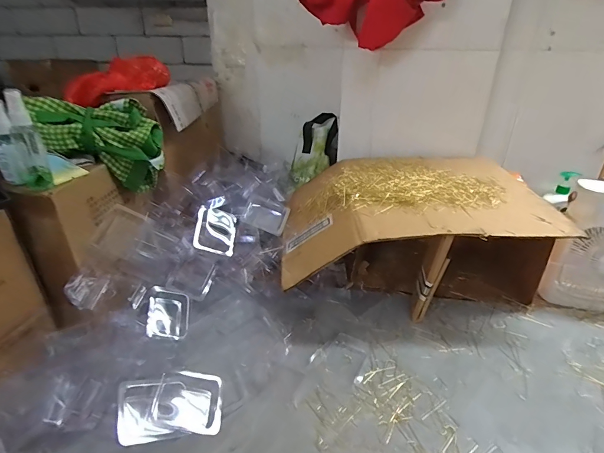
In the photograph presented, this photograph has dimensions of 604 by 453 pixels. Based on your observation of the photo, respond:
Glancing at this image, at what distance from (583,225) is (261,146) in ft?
2.71

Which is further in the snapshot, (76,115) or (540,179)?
(540,179)

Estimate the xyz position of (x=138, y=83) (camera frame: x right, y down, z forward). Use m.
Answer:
(-0.349, -0.305, 0.758)

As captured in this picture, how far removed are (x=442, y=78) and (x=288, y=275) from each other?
59.5 centimetres

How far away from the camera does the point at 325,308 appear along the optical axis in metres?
0.72

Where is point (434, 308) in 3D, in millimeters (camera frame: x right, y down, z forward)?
(269, 167, 721)

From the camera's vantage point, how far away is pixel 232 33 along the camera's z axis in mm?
960

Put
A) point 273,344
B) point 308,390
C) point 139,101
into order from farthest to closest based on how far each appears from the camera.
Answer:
point 139,101
point 273,344
point 308,390

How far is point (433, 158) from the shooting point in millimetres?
872

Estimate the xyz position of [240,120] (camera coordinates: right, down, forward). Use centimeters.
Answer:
(-18.6, -32.1, 107.0)

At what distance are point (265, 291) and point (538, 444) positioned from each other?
492mm

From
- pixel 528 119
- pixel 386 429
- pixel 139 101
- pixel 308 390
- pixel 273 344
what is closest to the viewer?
pixel 386 429

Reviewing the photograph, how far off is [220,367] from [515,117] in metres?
0.96

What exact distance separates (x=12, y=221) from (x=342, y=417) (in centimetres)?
53.8

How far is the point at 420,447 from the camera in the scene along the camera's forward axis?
46.8 centimetres

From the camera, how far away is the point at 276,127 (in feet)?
3.43

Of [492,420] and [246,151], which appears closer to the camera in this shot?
[492,420]

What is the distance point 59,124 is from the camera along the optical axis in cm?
61.8

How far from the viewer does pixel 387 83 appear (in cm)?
84.9

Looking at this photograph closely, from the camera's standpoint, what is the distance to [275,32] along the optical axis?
3.051 feet

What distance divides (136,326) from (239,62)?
76.8cm

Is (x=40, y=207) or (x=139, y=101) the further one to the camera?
(x=139, y=101)

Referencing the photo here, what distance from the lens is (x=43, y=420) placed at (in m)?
0.46
